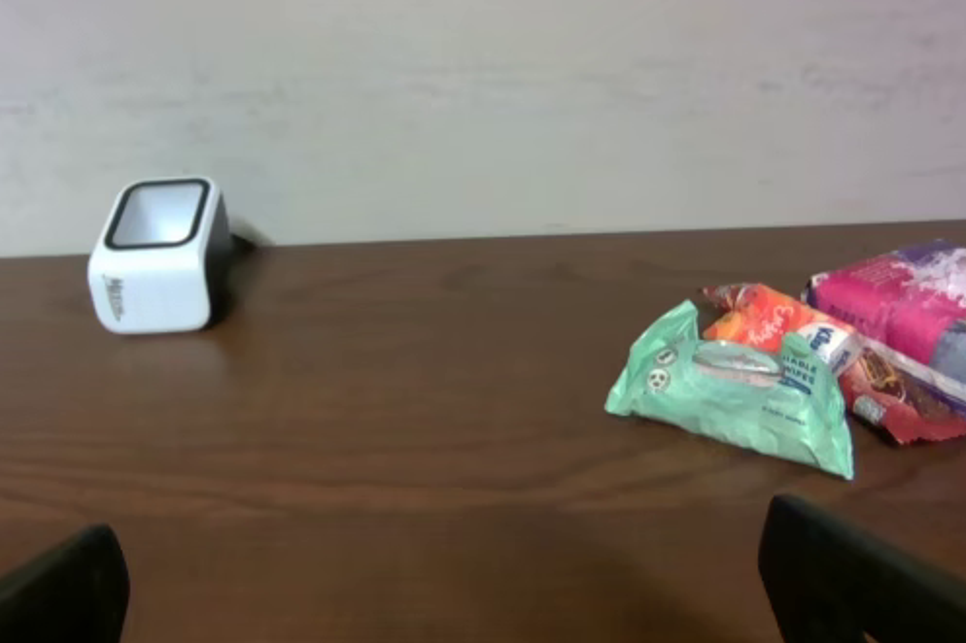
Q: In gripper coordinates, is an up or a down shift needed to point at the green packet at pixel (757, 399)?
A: down
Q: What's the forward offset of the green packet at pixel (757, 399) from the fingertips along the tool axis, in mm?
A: 216
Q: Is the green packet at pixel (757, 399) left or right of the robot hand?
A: right
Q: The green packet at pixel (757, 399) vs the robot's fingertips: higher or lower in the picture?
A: higher
